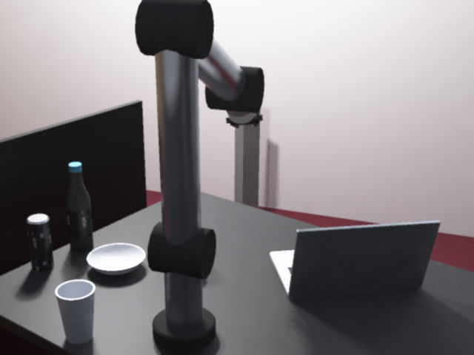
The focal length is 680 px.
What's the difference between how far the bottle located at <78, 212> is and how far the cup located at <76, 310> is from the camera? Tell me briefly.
Roughly 0.37 meters.
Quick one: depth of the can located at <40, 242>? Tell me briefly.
Somewhere near 1.61 meters.
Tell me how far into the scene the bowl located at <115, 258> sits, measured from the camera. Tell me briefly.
The depth is 1.70 meters.
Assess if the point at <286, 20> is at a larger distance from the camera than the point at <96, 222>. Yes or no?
yes
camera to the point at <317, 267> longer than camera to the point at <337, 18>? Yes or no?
no
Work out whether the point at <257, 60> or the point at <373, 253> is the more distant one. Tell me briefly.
The point at <257, 60> is farther.
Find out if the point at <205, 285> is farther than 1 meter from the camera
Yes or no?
yes
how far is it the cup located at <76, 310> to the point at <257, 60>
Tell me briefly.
Somewhere around 2.63 meters.
